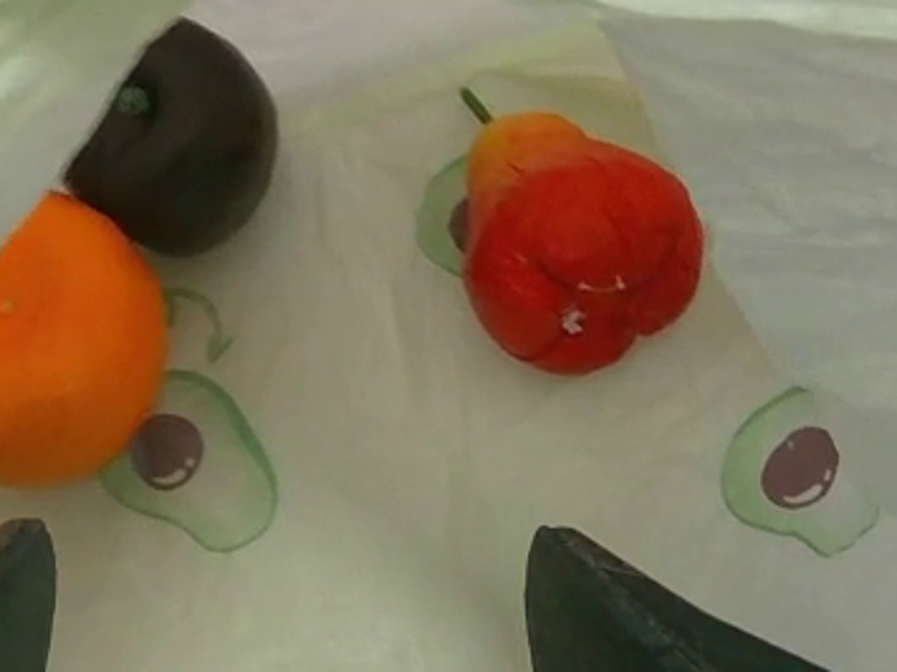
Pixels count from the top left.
Suppose the image were accidentally flipped horizontally. Would the orange fruit at pixel x=34, y=347 then show up to the right or left of the red fruit at pixel x=579, y=253? right
Which side of the red fruit at pixel x=579, y=253 needs a block so the orange fruit at pixel x=34, y=347 can't slide sideways into it, right or left, from the camera's view? left
In a top-to-bottom list of what's in the photo, would the dark round fruit at pixel x=180, y=132 be placed ahead of the orange fruit at pixel x=34, y=347? yes
If you were aiming the camera, would you swing it right or left to put the dark round fruit at pixel x=180, y=132 dead centre? left
